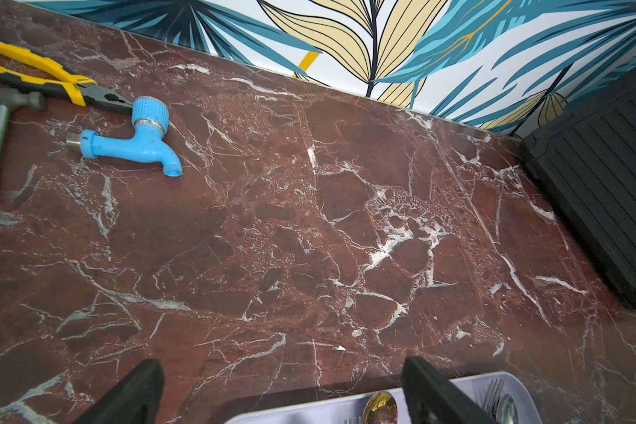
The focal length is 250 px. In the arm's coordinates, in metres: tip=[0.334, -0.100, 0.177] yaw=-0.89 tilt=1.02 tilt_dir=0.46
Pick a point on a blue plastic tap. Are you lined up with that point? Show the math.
Blue plastic tap: at (146, 149)
Going straight down, the gripper lands at: (222, 373)
Gap right in the picture ≈ -0.107 m
Gap up in the picture ≈ 0.199 m
Picture right, in the arm's axes = (cos(yaw), sin(yaw)) = (cos(-0.89), sin(-0.89)) = (0.629, -0.777)
Picture up, in the arm's axes = (-sin(yaw), cos(yaw)) = (0.777, 0.629)
Move = gap right * picture right + gap up * picture up = -0.107 * (0.629, -0.777) + 0.199 * (0.777, 0.629) = (0.087, 0.208) m
New position = tip + move = (0.334, -0.100) + (0.087, 0.208) = (0.421, 0.108) m
Length of the move = sqrt(0.087^2 + 0.208^2) = 0.225 m
Lined up (within 0.02 m)? 0.225 >= 0.02, so no
